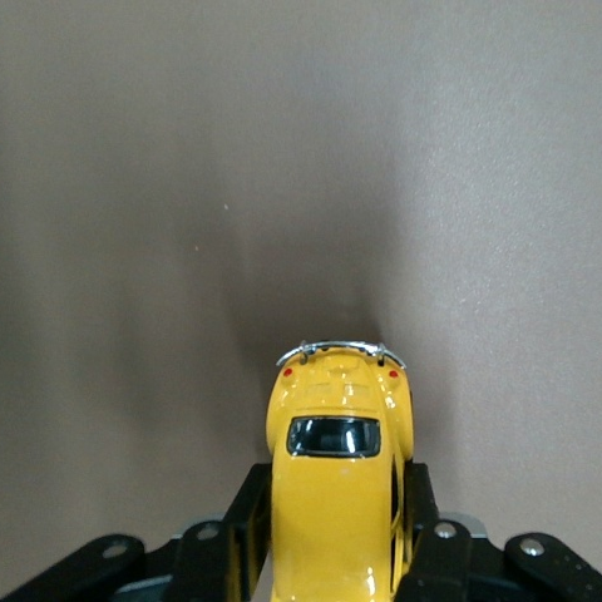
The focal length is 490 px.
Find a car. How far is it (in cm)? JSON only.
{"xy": [337, 427], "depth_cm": 13.3}
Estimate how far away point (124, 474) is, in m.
0.194
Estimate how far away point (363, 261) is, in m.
0.178
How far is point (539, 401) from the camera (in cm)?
18.6
